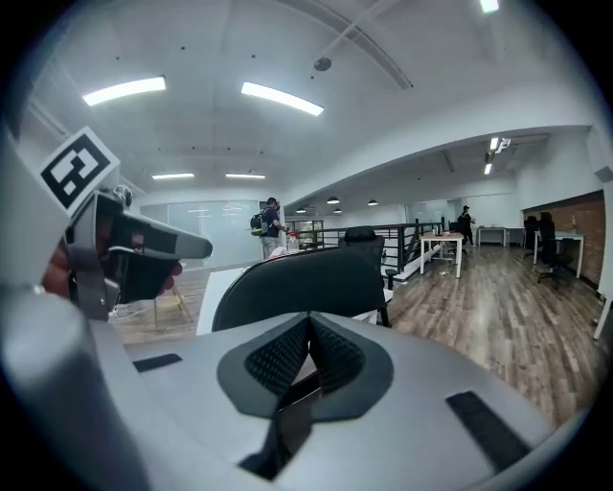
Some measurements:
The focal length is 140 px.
Compute the depth of the point at (214, 170) in camera coordinates. No need to be exact.
Answer:
15 ft
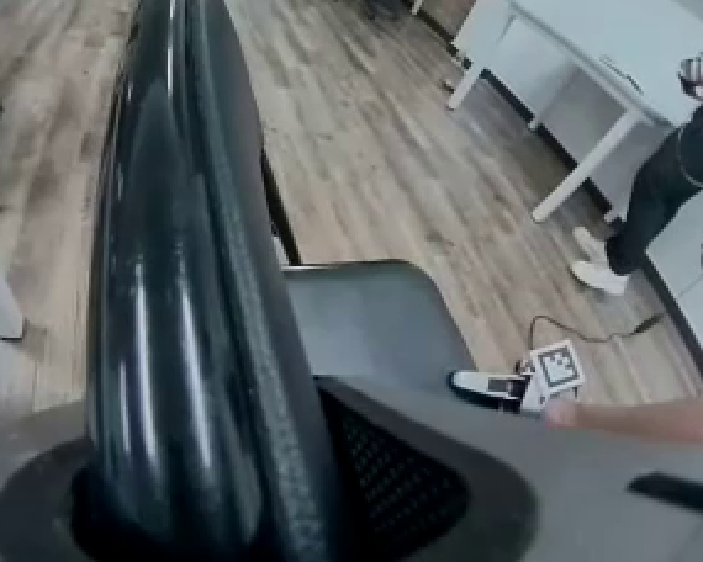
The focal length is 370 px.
Compute the depth of the point at (60, 309) in camera coordinates. No need to be exact.
Answer:
2 ft
